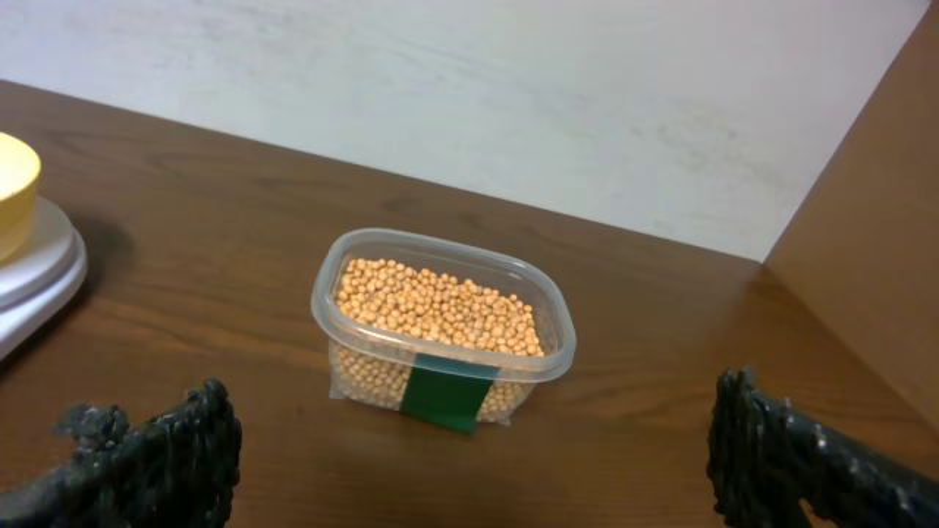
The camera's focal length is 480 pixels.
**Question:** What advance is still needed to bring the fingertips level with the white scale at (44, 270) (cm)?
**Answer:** 16.2

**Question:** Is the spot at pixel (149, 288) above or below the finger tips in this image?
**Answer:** above

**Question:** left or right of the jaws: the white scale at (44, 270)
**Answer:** left

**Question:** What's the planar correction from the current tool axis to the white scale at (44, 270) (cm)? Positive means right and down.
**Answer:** -23.4, 4.2

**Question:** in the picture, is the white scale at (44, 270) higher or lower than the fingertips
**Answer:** higher

